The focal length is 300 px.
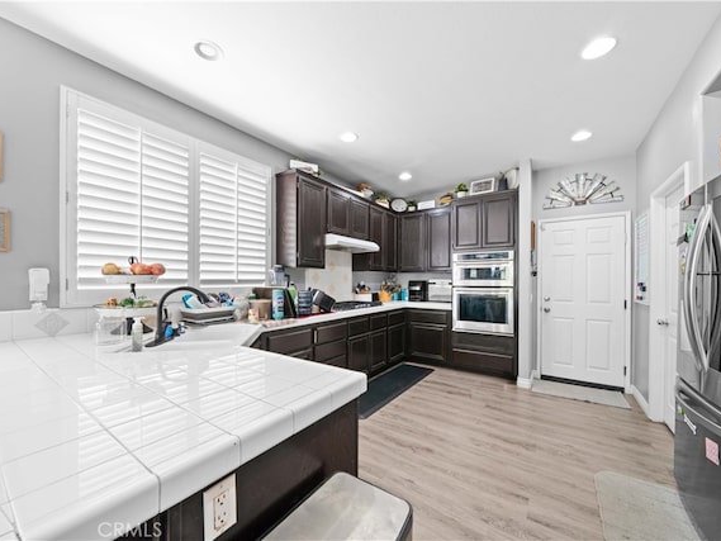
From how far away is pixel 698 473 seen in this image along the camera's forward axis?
4.69ft

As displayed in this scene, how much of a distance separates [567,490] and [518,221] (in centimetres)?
278

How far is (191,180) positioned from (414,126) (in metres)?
2.03

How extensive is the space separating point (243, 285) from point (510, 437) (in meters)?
2.64

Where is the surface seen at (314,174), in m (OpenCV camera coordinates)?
(-0.51, -1.07, 3.34)

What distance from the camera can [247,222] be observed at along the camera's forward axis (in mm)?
2947

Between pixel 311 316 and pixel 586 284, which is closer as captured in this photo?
pixel 311 316

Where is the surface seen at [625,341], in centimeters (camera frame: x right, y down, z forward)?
(298, 80, 337)

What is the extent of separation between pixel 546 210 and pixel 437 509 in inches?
143

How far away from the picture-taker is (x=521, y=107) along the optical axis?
8.11ft

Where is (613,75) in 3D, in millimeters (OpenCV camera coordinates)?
(1755, -1352, 2075)

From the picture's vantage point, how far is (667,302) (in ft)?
8.34

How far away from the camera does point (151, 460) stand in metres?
0.56

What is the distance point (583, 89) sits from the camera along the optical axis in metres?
2.23

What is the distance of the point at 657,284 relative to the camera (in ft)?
8.57

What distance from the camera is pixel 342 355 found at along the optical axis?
3.20 metres

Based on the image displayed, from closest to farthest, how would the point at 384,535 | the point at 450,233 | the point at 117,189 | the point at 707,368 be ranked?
the point at 384,535
the point at 707,368
the point at 117,189
the point at 450,233

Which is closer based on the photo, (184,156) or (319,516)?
(319,516)

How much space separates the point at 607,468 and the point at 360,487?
6.78 feet

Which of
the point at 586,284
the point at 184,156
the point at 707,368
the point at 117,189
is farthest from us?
the point at 586,284

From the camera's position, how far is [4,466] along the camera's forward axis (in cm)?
54

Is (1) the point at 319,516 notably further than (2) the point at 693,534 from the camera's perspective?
No

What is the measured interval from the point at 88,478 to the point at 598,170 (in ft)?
15.6
